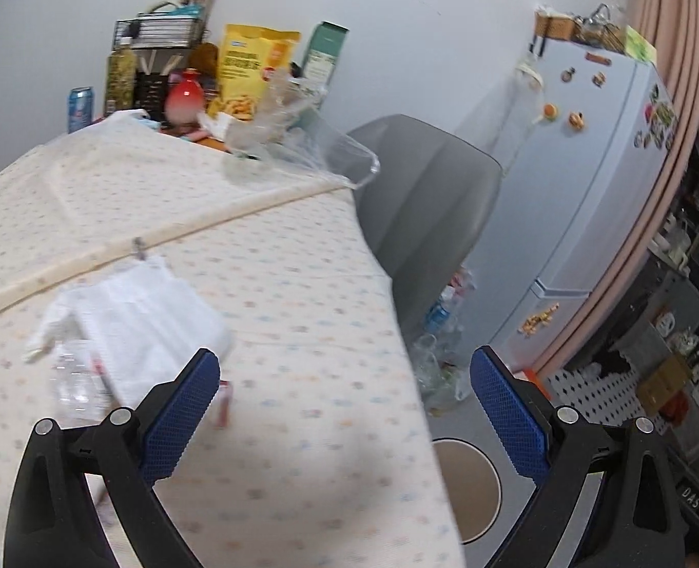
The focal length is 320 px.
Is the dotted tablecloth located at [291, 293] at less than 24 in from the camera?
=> yes
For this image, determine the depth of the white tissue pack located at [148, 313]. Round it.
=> Roughly 7 in from the viewpoint.
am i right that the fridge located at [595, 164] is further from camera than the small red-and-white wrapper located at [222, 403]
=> yes
